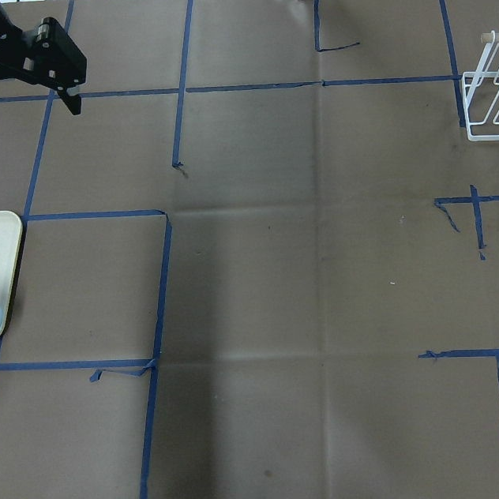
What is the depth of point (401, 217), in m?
0.868
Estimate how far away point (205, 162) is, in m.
0.935
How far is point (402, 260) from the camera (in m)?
0.838
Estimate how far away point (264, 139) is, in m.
0.945
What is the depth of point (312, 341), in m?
0.797
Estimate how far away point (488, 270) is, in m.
0.828
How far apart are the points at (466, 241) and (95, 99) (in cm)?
69.0
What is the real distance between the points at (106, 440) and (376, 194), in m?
0.533
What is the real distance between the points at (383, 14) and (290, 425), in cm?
74.4
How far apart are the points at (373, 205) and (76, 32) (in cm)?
67.3
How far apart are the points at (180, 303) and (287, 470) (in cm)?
28.2
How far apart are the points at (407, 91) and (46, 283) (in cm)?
67.1
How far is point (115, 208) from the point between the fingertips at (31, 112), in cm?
36.0
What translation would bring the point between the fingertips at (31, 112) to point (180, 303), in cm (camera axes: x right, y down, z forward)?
8.7, 23.7, 27.3
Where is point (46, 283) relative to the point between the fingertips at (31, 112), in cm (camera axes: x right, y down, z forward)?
-12.7, 21.1, 30.1
